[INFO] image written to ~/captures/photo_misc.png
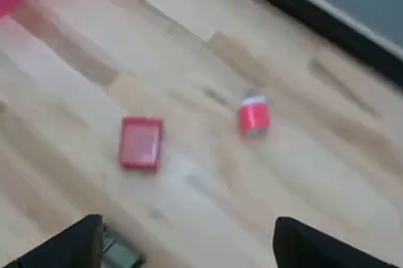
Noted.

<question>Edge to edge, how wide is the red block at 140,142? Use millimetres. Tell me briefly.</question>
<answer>To grasp the red block at 140,142, the gripper must open about 45mm.</answer>
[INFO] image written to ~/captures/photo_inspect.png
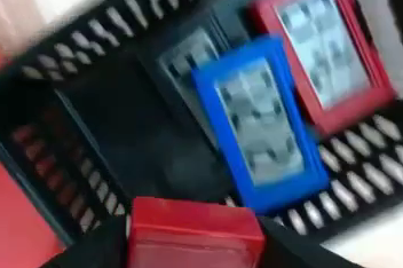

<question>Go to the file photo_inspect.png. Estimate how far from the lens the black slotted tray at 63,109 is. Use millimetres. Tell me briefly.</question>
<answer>The distance from the camera to the black slotted tray at 63,109 is 166mm.</answer>
